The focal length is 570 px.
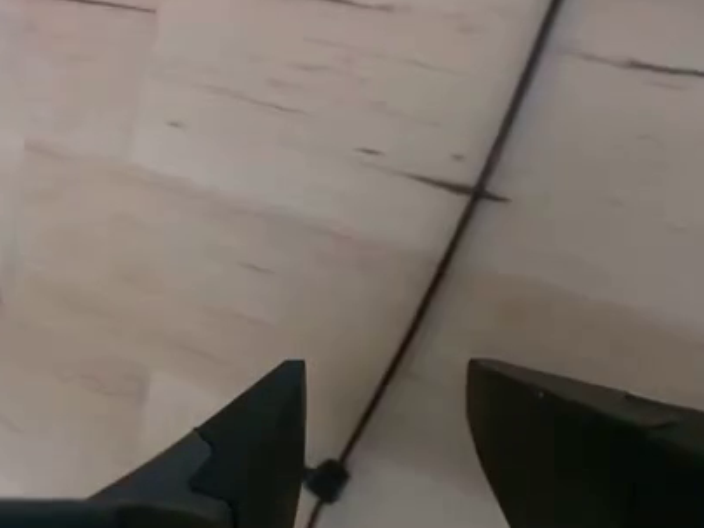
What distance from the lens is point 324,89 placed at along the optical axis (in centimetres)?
11.2

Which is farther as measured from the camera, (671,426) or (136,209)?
(136,209)

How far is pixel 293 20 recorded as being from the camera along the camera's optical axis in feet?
0.369

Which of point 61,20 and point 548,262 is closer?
point 548,262

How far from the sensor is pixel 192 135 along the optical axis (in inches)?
4.72

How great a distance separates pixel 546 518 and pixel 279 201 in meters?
0.074

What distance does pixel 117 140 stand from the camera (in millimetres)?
125

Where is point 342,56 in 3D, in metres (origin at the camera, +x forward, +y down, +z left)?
(0.110, -0.040, 0.002)

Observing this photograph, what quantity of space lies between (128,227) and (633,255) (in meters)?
0.103

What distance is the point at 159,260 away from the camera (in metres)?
0.124

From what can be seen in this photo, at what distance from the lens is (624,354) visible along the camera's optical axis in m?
0.101

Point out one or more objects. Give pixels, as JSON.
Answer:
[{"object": "thin black zip tie", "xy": [326, 480]}]

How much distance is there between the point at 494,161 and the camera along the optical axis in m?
0.105

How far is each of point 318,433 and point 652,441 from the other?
0.071 m

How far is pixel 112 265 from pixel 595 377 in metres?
0.104

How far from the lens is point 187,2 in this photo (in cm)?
11.8

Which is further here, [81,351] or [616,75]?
[81,351]

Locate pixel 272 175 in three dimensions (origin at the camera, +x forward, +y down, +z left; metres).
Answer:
(0.116, -0.018, 0.016)
